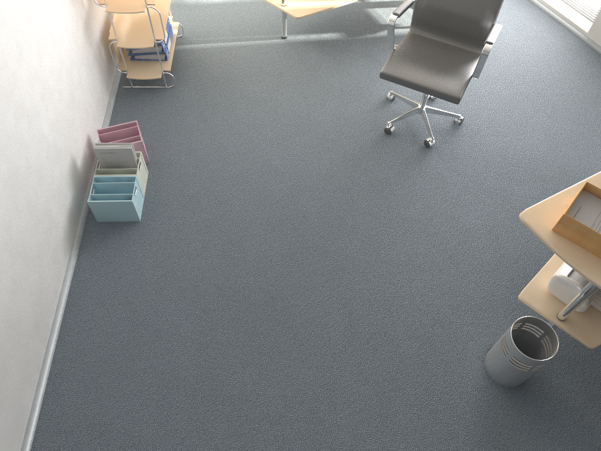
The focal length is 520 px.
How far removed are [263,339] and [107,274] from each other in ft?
3.06

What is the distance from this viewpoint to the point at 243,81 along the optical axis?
3732 mm

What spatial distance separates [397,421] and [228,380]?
82cm

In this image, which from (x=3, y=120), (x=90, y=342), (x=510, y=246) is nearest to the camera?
(x=3, y=120)

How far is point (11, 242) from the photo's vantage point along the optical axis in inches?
88.2

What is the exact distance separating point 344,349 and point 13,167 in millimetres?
1752

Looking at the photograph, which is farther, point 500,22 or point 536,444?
point 500,22

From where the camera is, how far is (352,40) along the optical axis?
13.2 ft

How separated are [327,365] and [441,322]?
647 mm

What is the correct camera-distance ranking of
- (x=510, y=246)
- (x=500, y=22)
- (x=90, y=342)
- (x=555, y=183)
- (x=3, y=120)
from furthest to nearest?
1. (x=500, y=22)
2. (x=555, y=183)
3. (x=510, y=246)
4. (x=90, y=342)
5. (x=3, y=120)

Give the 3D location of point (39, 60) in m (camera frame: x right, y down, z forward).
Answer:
(-1.27, -0.80, 2.53)

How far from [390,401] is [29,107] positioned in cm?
219

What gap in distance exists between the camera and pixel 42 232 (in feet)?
8.32

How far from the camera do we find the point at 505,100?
3.69m

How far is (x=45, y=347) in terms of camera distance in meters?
2.55

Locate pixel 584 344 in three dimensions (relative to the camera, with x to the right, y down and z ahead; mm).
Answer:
(1297, 542, 2375)

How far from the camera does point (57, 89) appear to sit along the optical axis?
273 centimetres

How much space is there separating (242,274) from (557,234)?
156 cm

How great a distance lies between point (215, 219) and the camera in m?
3.05

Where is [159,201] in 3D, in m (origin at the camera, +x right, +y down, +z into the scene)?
(-0.84, -0.15, 3.12)

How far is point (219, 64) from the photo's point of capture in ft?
12.6

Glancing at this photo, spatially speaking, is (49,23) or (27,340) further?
(49,23)

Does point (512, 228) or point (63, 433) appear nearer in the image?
point (63, 433)
